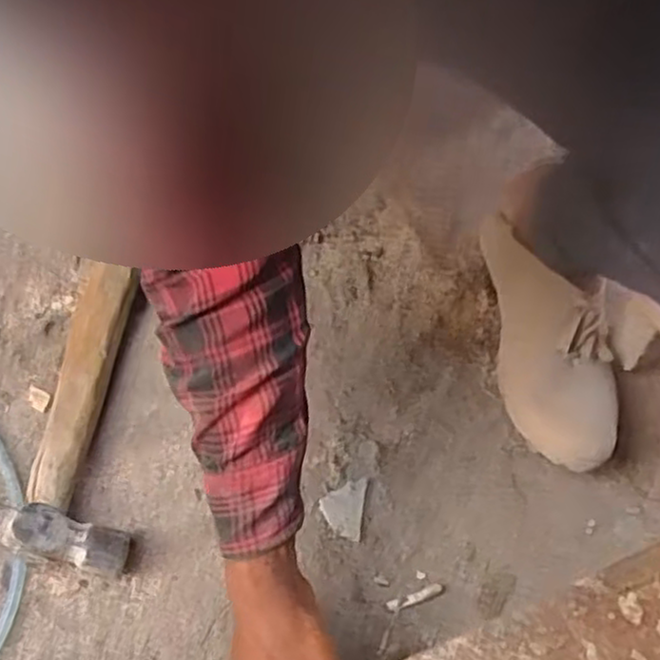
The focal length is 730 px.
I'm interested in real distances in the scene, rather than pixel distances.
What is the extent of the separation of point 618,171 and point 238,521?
0.369 m

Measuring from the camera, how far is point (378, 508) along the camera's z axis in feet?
1.851

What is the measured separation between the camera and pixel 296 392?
1.414ft

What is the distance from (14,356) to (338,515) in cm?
29.4

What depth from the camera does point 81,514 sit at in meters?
0.500

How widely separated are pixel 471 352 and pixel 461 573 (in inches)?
7.76

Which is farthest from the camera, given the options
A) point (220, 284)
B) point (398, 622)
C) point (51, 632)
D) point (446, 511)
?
point (446, 511)

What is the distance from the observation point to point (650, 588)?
0.658 ft

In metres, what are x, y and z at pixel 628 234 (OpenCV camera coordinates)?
(0.201, -0.061, 0.563)

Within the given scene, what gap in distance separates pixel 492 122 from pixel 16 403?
558 millimetres

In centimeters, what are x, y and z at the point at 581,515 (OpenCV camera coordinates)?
(19.7, 15.1, 60.7)

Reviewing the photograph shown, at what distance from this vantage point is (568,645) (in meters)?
0.236

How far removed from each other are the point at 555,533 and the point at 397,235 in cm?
30.2

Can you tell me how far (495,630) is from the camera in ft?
0.901

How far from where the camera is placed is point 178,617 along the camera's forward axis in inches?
19.02

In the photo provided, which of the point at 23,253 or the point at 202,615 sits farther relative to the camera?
the point at 23,253

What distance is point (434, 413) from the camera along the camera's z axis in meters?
0.619

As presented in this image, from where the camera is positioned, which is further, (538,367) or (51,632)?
(538,367)

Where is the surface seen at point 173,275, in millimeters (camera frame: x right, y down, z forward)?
(-86, -29, 396)

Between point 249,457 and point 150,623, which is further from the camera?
point 150,623

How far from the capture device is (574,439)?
58.9 cm

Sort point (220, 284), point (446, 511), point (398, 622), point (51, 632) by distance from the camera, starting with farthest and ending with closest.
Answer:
point (446, 511)
point (398, 622)
point (51, 632)
point (220, 284)

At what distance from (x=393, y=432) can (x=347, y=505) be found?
2.92 inches
